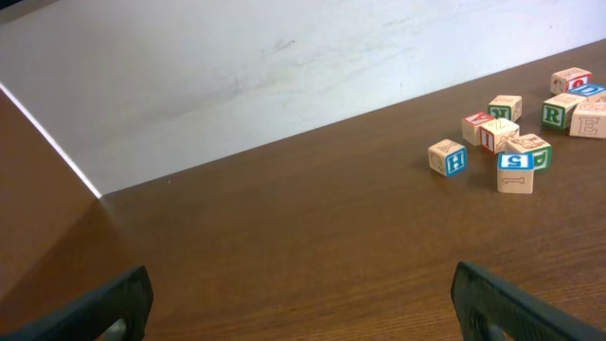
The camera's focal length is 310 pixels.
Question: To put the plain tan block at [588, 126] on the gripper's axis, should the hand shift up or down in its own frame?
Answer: Down

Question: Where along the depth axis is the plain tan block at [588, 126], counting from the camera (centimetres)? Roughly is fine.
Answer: 34 cm

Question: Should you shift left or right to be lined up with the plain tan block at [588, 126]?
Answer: Right

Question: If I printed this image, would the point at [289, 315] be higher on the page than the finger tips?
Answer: No

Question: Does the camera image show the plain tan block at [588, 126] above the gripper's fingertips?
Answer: Yes

